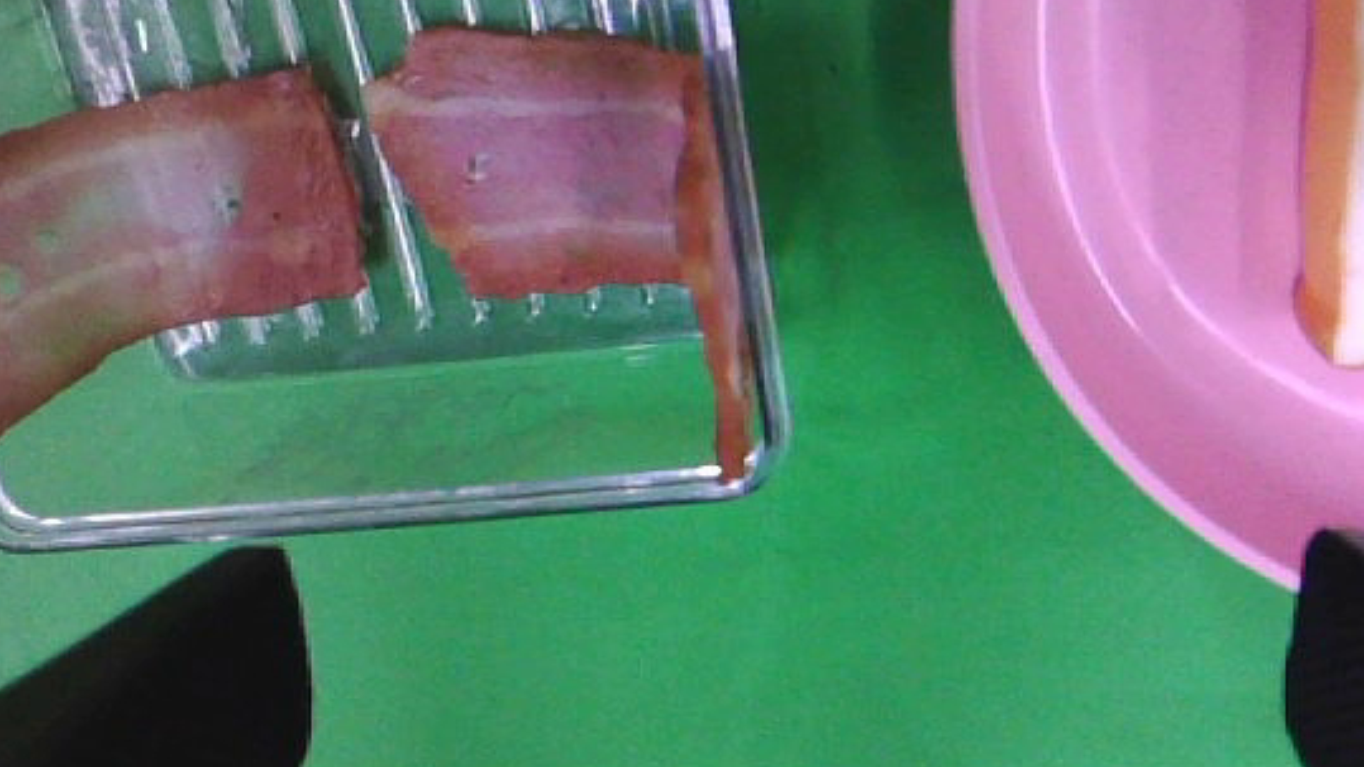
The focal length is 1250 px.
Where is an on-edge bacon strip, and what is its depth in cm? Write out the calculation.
Location: (201, 203)
Opposite edges: (104, 108), (176, 325)
Span in pixels = √((176 - 104)² + (325 - 108)²) = 229 px
Physical span ≈ 4.1 cm
Distance = focal length · physical span / span in pixels = 1250 · 4.1 / 229 = 22.4 cm
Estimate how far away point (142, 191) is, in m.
0.23
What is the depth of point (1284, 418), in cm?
22.4
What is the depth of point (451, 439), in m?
0.25
